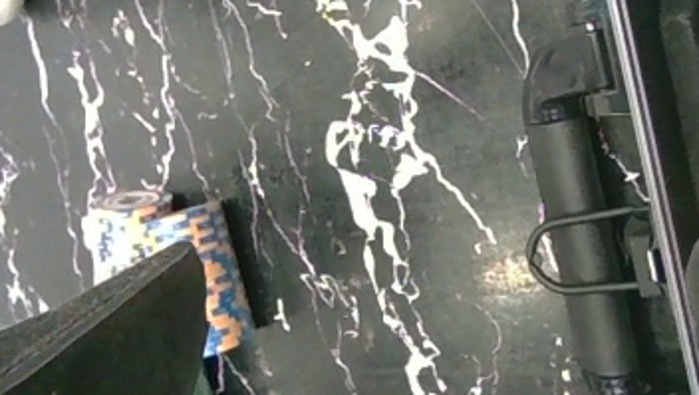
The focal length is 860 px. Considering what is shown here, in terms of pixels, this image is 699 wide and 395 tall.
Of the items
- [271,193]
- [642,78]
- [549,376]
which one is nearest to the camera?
[642,78]

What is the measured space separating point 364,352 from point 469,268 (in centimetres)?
7.7

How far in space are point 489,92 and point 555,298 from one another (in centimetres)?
8.0

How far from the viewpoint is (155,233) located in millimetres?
411

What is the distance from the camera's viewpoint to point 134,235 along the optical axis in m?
0.437

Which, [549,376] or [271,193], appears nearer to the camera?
[549,376]

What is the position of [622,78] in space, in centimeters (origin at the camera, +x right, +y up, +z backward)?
(7.4, 3.2, -22.4)

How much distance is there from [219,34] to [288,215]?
90mm

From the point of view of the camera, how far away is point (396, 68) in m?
0.341

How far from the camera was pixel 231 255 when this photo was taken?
42.2 centimetres

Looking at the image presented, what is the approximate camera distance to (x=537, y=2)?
0.291 m

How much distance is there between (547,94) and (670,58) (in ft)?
0.183

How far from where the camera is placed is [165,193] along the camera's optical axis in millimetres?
462

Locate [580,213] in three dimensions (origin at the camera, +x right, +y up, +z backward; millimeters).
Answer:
(75, -5, -274)

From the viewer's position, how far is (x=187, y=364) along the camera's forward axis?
0.467ft

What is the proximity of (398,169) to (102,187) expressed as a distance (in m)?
0.219

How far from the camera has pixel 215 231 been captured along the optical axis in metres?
0.415

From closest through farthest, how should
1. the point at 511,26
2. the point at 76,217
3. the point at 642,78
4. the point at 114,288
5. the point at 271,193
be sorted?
the point at 114,288 < the point at 642,78 < the point at 511,26 < the point at 271,193 < the point at 76,217

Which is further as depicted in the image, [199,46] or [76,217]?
[76,217]

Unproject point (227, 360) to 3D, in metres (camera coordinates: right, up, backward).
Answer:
(-0.061, -0.083, -0.462)

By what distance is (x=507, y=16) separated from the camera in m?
0.301
